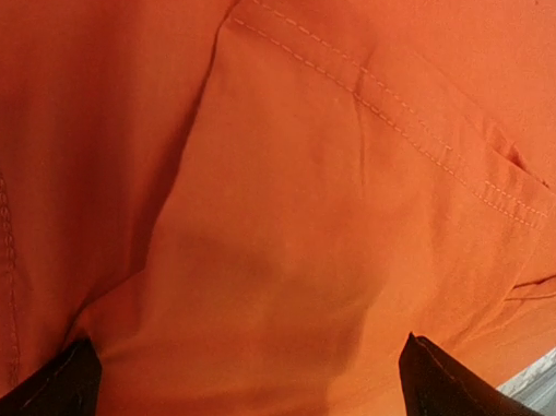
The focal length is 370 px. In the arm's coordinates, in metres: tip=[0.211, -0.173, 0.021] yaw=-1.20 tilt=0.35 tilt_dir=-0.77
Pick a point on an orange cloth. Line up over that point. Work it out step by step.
Orange cloth: pixel (206, 153)
Spot straight below the gripper: (237, 341)
Offset right in the picture ≈ -0.005 m
Offset up in the picture ≈ 0.058 m
Picture right, in the arm's axes = (cos(yaw), sin(yaw)) = (cos(-1.20), sin(-1.20)) = (0.362, -0.932)
Picture up, in the arm's axes = (-sin(yaw), cos(yaw)) = (0.932, 0.362)
Move = offset right × picture right + offset up × picture up = -0.005 × (0.362, -0.932) + 0.058 × (0.932, 0.362) = (0.052, 0.026) m
New position = tip + move = (0.211, -0.173) + (0.052, 0.026) = (0.263, -0.147) m
Length of the move = √(0.052² + 0.026²) = 0.058 m
Already lined up (within 0.02 m)? 0.058 ≥ 0.02, so no
